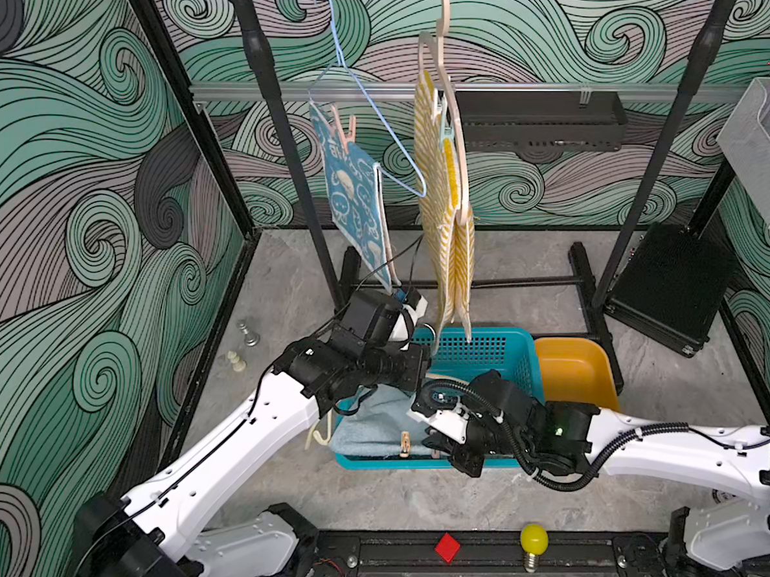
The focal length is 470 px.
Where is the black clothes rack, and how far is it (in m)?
(602, 287), 0.976 m
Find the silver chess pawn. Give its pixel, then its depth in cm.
(252, 339), 100.4 cm
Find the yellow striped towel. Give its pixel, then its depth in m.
(452, 247), 0.641 m
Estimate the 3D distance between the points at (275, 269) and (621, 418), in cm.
89.1
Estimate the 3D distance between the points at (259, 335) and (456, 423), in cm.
57.2
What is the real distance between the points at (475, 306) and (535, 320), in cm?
13.8
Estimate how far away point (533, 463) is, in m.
0.57
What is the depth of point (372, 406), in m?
0.89
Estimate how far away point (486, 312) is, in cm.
107.2
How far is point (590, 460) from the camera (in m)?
0.54
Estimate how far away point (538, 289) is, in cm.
111.7
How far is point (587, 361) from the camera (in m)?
0.98
